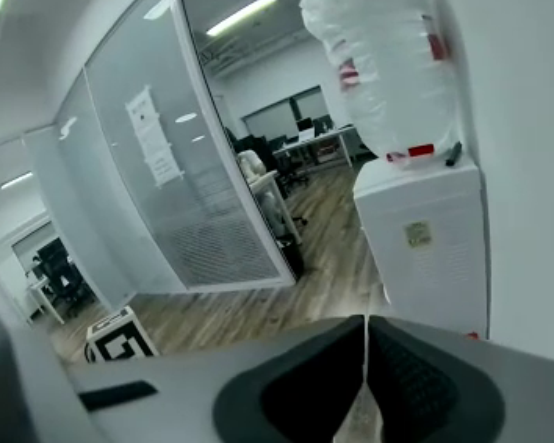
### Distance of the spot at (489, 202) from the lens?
34.0 centimeters

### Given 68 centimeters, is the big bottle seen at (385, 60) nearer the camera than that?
yes

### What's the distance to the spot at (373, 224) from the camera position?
49.6 centimeters

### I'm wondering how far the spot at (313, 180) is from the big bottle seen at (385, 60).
409.6 centimeters

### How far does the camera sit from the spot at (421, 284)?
51.8 centimeters

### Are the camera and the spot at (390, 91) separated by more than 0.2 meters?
yes

